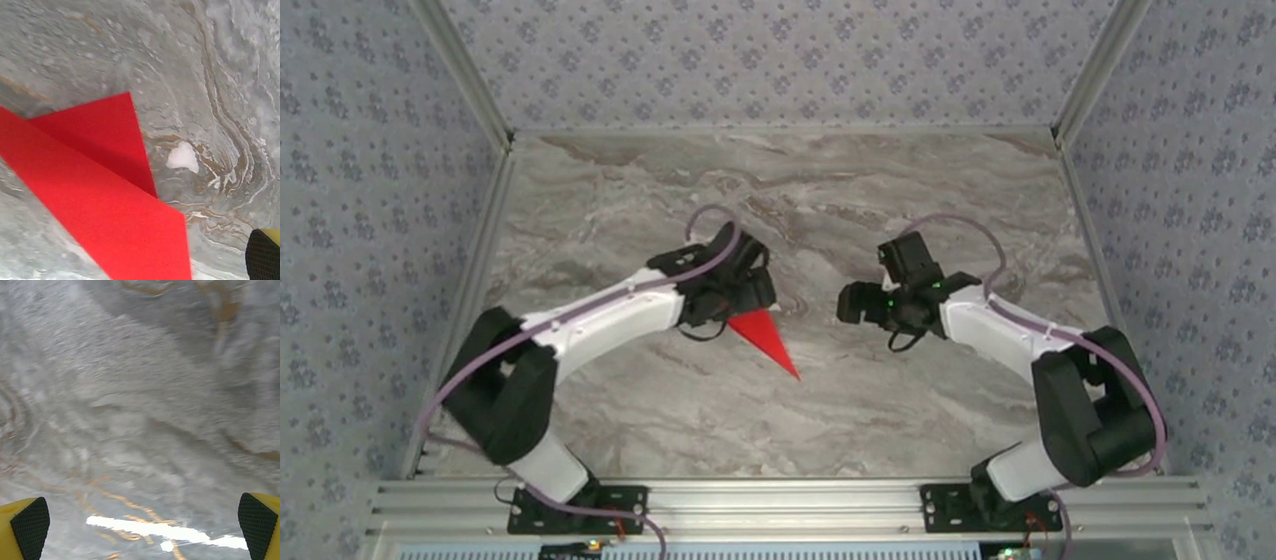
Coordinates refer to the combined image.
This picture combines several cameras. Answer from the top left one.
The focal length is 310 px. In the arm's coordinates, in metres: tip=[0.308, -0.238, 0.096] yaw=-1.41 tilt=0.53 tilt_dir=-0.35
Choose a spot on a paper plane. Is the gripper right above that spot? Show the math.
Paper plane: pixel (106, 208)
Going straight down, the gripper lands at: (77, 197)
Error right in the picture ~ 0.016 m
Error up in the picture ~ -0.007 m
Picture right, in the arm's axes = (cos(yaw), sin(yaw)) = (cos(-1.41), sin(-1.41)) = (0.160, -0.987)
Picture up, in the arm's axes = (-sin(yaw), cos(yaw)) = (0.987, 0.160)
Move = error right * picture right + error up * picture up = 0.016 * (0.160, -0.987) + (-0.007) * (0.987, 0.160) = (-0.004, -0.017) m
Goal = tip + move = (0.308, -0.238) + (-0.004, -0.017) = (0.304, -0.255) m
Distance to move = sqrt((-0.004)**2 + (-0.017)**2) = 0.017 m
Lined up (within 0.02 m)? 0.017 < 0.02, so yes
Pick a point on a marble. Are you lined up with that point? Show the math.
Marble: pixel (183, 156)
Going straight down, the gripper lands at: (77, 197)
Error right in the picture ~ 0.065 m
Error up in the picture ~ 0.020 m
Picture right, in the arm's axes = (cos(yaw), sin(yaw)) = (cos(-1.41), sin(-1.41)) = (0.160, -0.987)
Picture up, in the arm's axes = (-sin(yaw), cos(yaw)) = (0.987, 0.160)
Move = error right * picture right + error up * picture up = 0.065 * (0.160, -0.987) + 0.020 * (0.987, 0.160) = (0.030, -0.061) m
Goal = tip + move = (0.308, -0.238) + (0.030, -0.061) = (0.338, -0.299) m
Distance to move = sqrt(0.030**2 + (-0.061)**2) = 0.068 m
Lined up (within 0.02 m)? 0.068 >= 0.02, so no
